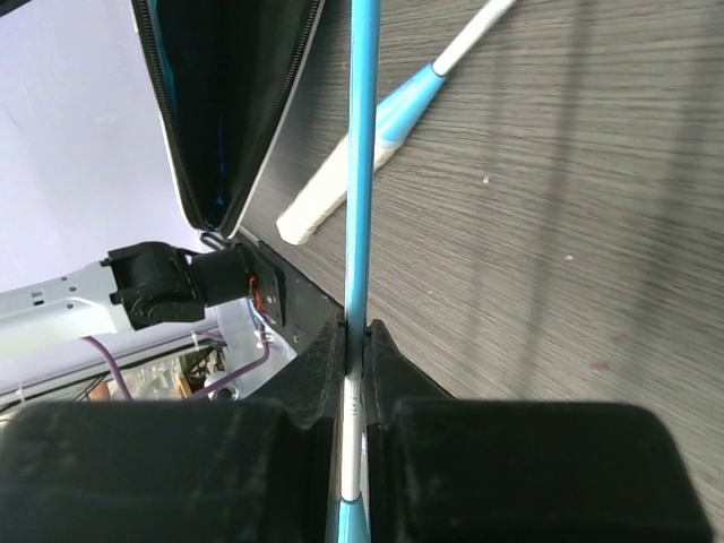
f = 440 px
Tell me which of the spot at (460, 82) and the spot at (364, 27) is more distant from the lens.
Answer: The spot at (460, 82) is farther.
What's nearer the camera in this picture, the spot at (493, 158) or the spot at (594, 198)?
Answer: The spot at (594, 198) is nearer the lens.
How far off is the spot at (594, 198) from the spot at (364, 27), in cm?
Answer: Best guess: 9.9 centimetres.
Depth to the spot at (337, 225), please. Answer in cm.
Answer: 32.4 centimetres or so.
